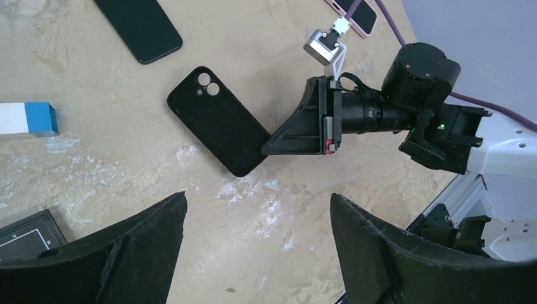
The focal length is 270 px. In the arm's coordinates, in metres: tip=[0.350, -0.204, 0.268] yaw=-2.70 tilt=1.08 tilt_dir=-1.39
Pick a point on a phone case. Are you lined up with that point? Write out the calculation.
Phone case: pixel (228, 130)
Spot straight below the gripper: (183, 201)
Offset right in the picture ≈ 0.051 m
Offset up in the picture ≈ 0.100 m
Picture right, in the arm's axes = (cos(yaw), sin(yaw)) = (cos(-2.70), sin(-2.70)) = (-0.904, -0.427)
Picture up, in the arm's axes = (-sin(yaw), cos(yaw)) = (0.427, -0.904)
Move = offset right * picture right + offset up * picture up = 0.051 * (-0.904, -0.427) + 0.100 * (0.427, -0.904) = (-0.003, -0.112) m
Target = tip + move = (0.350, -0.204) + (-0.003, -0.112) = (0.347, -0.316) m
Distance to move = sqrt((-0.003)^2 + (-0.112)^2) = 0.112 m
Lined up (within 0.02 m)? 0.112 >= 0.02, so no
